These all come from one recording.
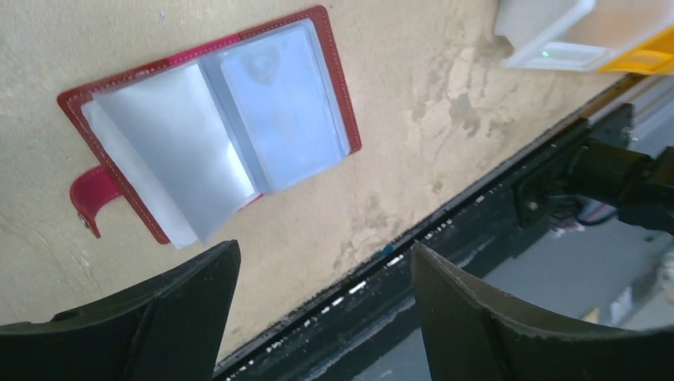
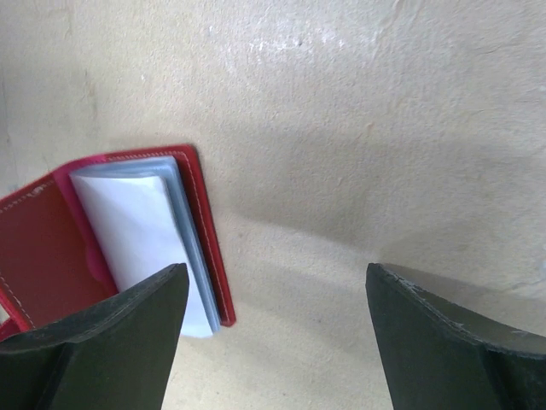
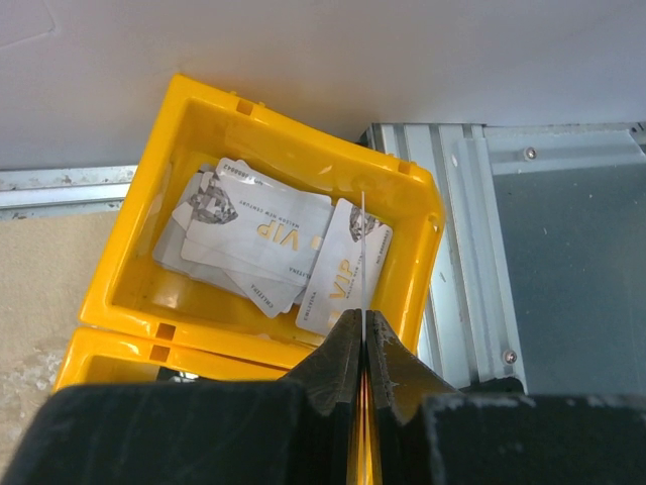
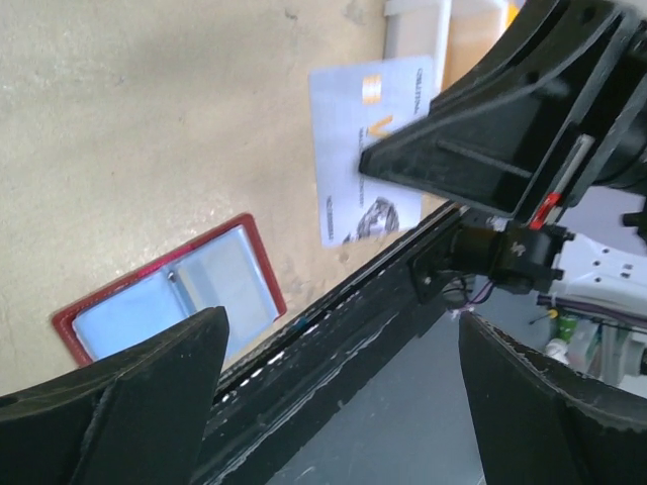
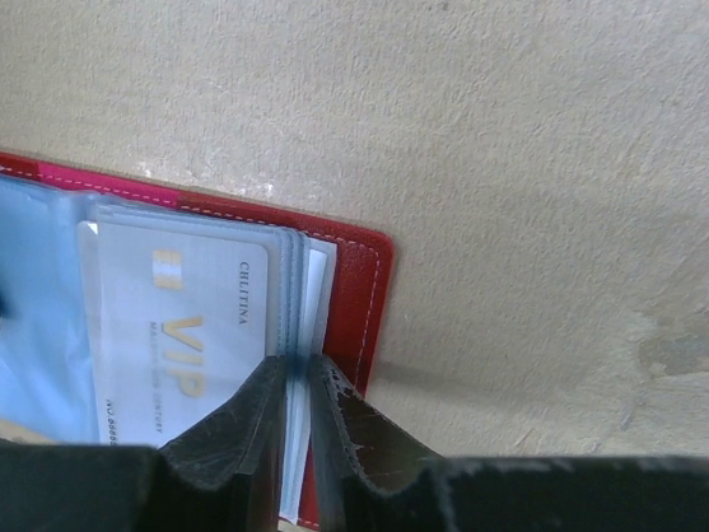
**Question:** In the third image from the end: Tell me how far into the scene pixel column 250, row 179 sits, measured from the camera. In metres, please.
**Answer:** around 0.272 m

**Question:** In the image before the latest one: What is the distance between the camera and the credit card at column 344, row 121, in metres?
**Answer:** around 0.184 m

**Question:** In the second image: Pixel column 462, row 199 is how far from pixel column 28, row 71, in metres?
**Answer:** around 0.247 m

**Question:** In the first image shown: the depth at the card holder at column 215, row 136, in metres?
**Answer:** around 0.212 m

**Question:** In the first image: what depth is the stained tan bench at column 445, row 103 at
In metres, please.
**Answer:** around 0.295 m

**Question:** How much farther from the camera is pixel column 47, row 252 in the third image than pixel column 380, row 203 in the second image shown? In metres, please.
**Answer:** 0.120 m

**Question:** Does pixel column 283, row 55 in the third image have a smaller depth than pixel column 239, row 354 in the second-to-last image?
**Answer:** yes

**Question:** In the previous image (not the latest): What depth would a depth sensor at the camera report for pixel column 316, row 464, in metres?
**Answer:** around 0.468 m

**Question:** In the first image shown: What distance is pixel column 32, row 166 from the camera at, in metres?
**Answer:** around 0.182 m

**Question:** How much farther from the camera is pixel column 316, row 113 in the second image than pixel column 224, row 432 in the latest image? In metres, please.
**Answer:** 0.057 m

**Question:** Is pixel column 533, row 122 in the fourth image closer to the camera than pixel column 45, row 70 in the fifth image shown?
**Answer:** no

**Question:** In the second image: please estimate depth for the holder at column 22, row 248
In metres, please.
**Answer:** around 0.165 m

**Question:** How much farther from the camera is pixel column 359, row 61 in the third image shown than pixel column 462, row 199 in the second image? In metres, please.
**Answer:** 0.087 m

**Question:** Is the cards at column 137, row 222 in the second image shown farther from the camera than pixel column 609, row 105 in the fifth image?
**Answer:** yes

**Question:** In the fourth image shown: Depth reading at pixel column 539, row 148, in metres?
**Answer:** around 0.193 m

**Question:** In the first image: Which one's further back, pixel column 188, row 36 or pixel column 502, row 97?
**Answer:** pixel column 502, row 97

